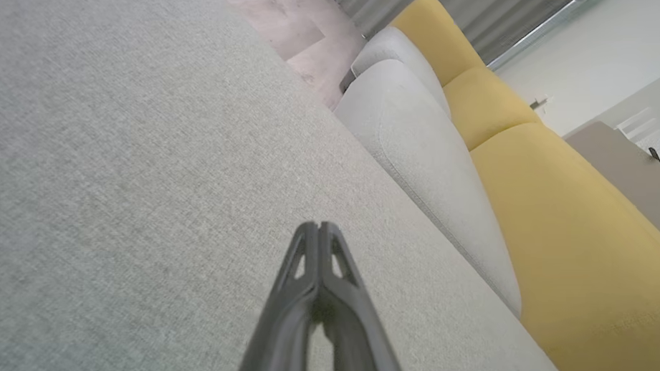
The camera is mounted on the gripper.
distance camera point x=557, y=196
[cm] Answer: ~105.8 cm
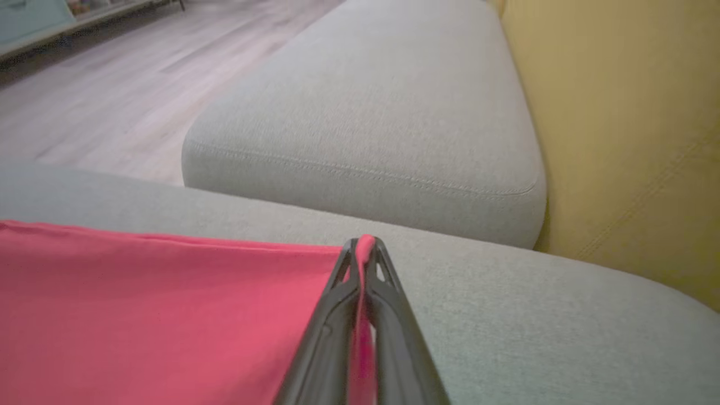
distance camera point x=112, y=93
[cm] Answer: ~123.5 cm
